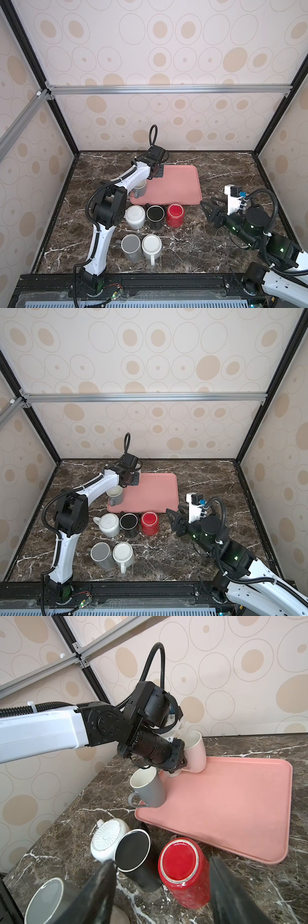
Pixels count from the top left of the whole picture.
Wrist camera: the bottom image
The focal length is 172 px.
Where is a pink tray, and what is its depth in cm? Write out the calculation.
Position in the image: (236, 808)
Edge pixels: (162, 804), (290, 812)
Size in pixels = √((290 − 162)² + (812 − 804)²) = 128 px
Actual size ≈ 30.5 cm
Depth = focal length × actual size / size in pixels = 172 × 30.5 / 128 = 41.0 cm
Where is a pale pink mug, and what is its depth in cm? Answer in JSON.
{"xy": [195, 751], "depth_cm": 46.9}
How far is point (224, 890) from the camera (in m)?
0.072
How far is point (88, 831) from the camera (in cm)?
55.9
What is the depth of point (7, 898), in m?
0.487
